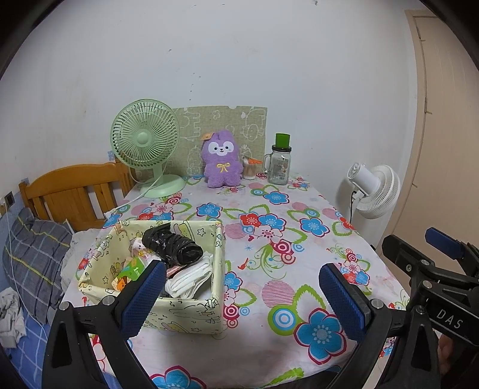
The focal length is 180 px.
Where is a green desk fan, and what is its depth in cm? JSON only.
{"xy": [147, 144], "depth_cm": 44.3}
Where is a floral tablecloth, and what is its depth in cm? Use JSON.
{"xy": [299, 239], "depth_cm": 40.7}
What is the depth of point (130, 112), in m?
0.391
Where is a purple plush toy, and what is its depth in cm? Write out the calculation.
Position in the image: (221, 162)
Endpoints: (203, 161), (238, 157)
Apparent span = sqrt((238 - 203)^2 + (161 - 157)^2) = 35 px
Physical span: about 12.3 cm
Distance from the camera = focal length * physical span / apparent span = 180 * 12.3 / 35 = 63.3 cm
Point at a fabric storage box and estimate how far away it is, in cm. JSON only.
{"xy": [192, 314], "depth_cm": 17.8}
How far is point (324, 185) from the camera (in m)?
0.872
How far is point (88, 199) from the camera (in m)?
0.678
